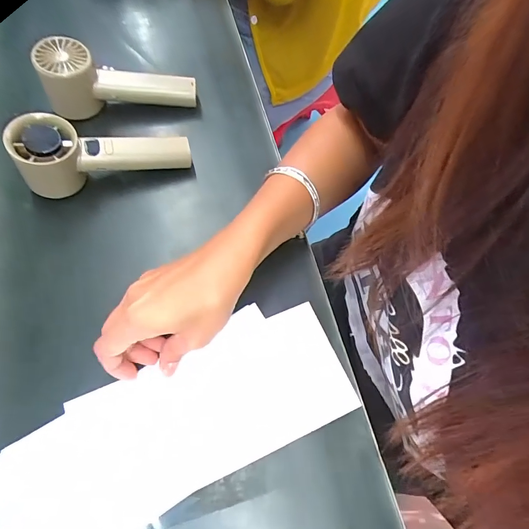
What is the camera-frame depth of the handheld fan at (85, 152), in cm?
36.6
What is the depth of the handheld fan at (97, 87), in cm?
40.8
